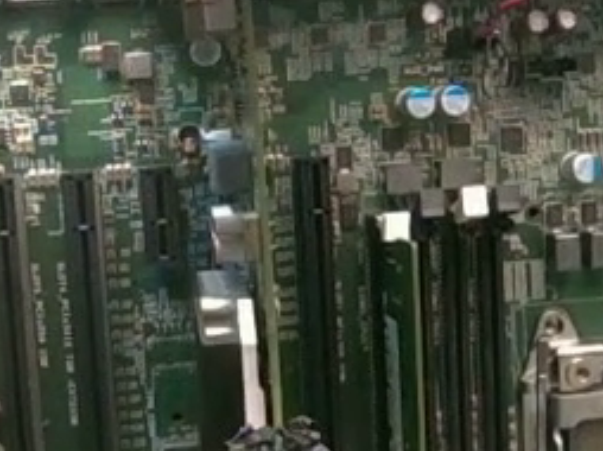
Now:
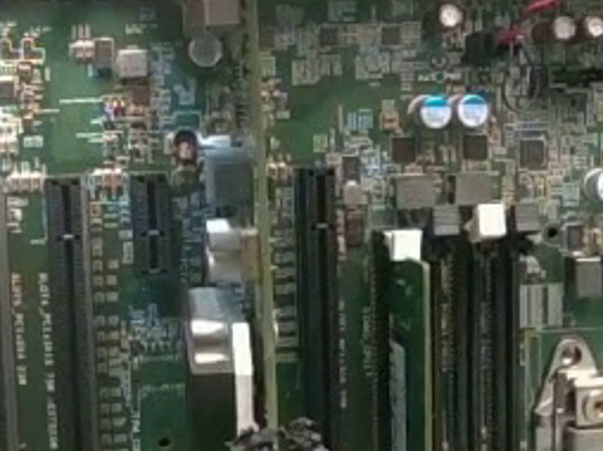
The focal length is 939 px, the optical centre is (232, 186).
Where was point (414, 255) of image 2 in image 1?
[404, 235]
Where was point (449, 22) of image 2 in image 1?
[431, 19]
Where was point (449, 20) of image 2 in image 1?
[431, 16]
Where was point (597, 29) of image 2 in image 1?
[568, 22]
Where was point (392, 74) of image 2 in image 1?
[380, 69]
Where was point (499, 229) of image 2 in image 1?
[482, 209]
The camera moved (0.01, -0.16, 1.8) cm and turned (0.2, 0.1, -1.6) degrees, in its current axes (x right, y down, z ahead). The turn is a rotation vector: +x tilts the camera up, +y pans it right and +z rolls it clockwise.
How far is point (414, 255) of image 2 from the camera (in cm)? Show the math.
Same point in image 1: (404, 235)
Lens distortion: small
Without the rotation = (404, 235) rotated by (-0.2, -0.1, 1.6) degrees = (401, 243)
Disparity in x = 401 - 414 = -13 px
Pixels from centre = 401 - 232 = 169 px
Depth = (focal length * move right - pixels from centre * move ahead) / disparity = (939 * 0.01 - 169 * 1.8) / (-13) = (9.39 - 304.2) / (-13) = -294.81 / (-13) = 22.7 cm
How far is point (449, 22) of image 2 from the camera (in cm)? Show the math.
Same point in image 1: (431, 19)
Lens distortion: small
Without the rotation = (431, 19) rotated by (-0.2, -0.1, 1.6) degrees = (434, 28)
Disparity in x = 434 - 449 = -15 px
Pixels from centre = 434 - 232 = 202 px
Depth = (focal length * move right - pixels from centre * move ahead) / disparity = (939 * 0.01 - 202 * 1.8) / (-15) = (9.39 - 363.6) / (-15) = -354.21 / (-15) = 23.6 cm
